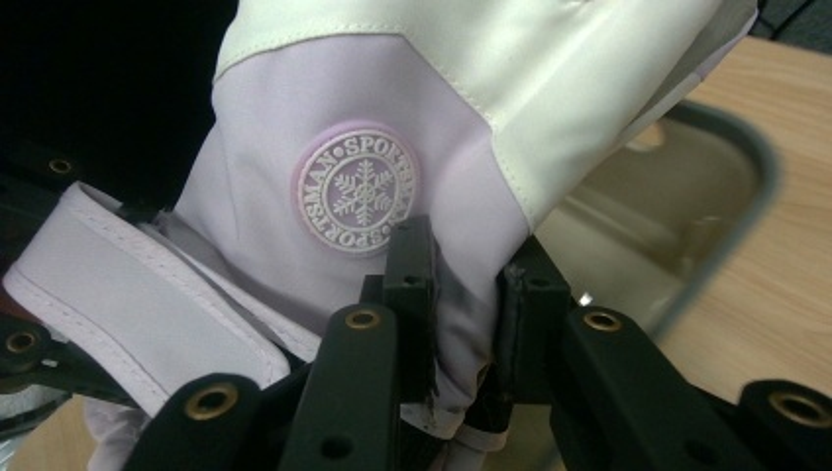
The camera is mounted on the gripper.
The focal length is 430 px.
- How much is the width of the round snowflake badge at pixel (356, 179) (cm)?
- 2.7 cm
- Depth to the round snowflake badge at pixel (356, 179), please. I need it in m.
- 0.090 m
